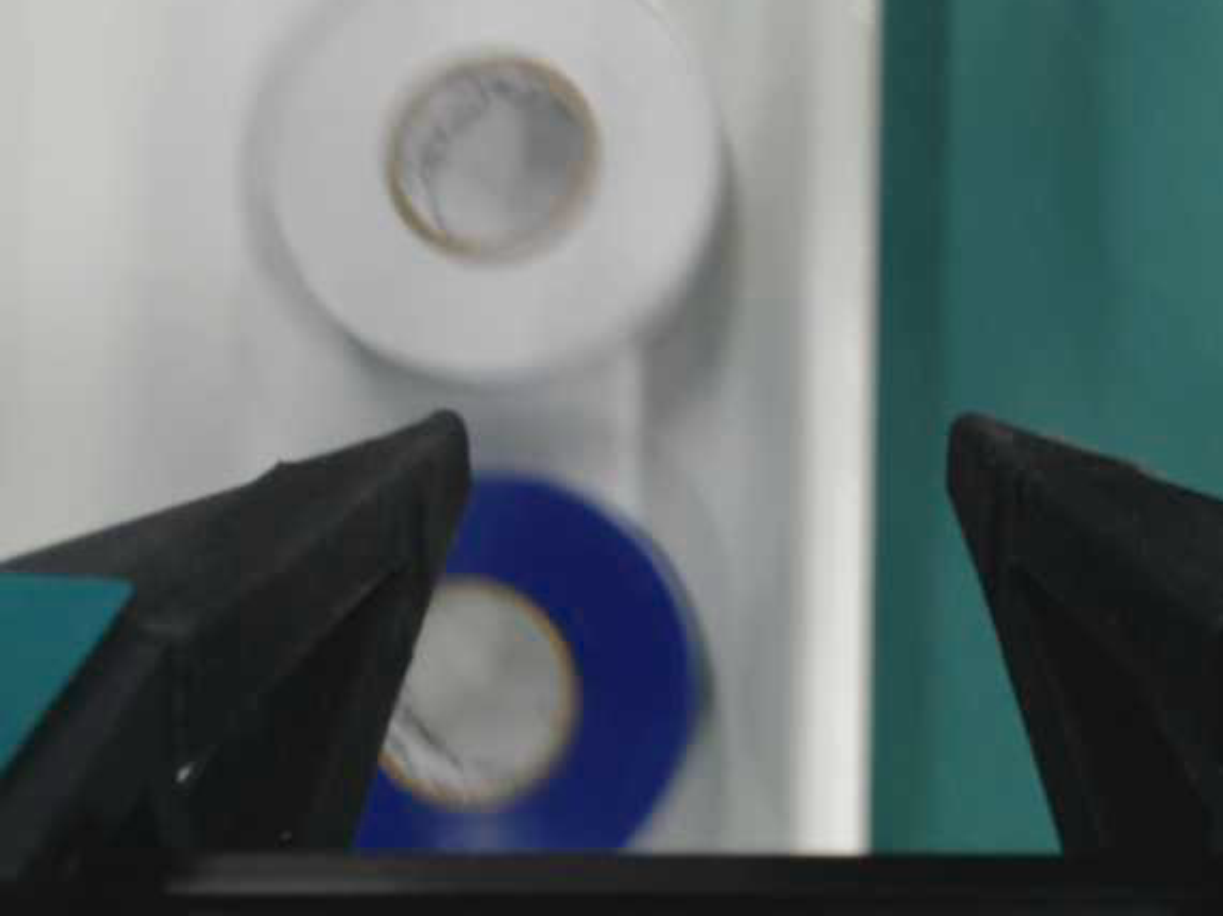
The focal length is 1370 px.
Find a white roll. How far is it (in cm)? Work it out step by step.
Pixel: (490, 153)
Edge pixels: (295, 257), (692, 58)
Size in the image = sqrt((692 - 295)^2 + (257 - 58)^2) = 444 px
Actual size ≈ 7.5 cm
Distance = focal length * actual size / size in the image = 1370 * 7.5 / 444 = 23.1 cm
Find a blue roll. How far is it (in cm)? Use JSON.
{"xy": [526, 670], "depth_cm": 23.8}
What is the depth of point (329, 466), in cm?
13.8
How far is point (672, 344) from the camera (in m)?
0.24
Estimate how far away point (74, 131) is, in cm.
26.2
